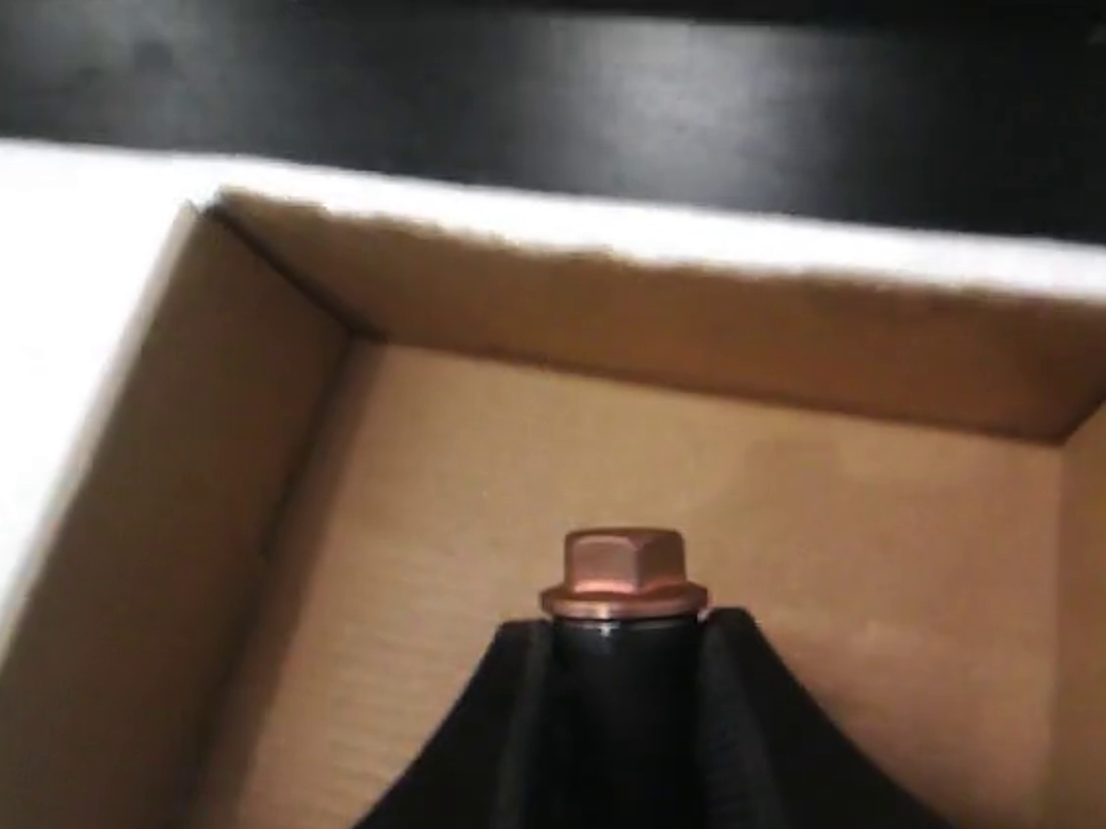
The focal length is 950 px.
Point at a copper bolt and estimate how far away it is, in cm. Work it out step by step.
Pixel: (623, 570)
Edge pixels: (624, 529), (624, 617)
Span in pixels = 617 - 529 = 88 px
Real span ≈ 1.0 cm
Distance from the camera = focal length · real span / span in pixels = 950 · 1.0 / 88 = 10.8 cm
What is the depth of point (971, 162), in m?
0.221
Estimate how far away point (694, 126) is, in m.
0.235
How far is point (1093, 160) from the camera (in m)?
0.220
